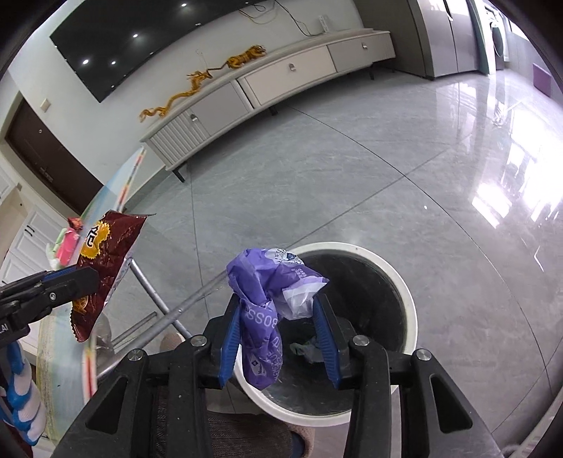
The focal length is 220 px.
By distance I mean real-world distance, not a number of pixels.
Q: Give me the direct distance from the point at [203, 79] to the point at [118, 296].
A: Around 1372 mm.
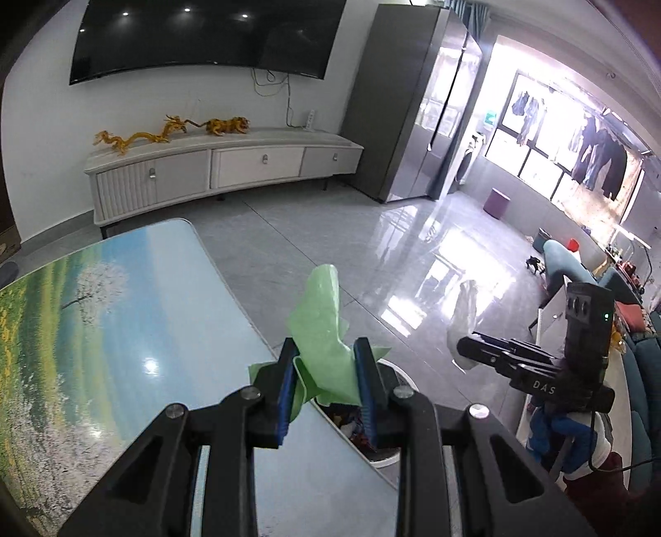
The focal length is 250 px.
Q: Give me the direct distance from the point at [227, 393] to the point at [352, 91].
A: Around 2206 mm.
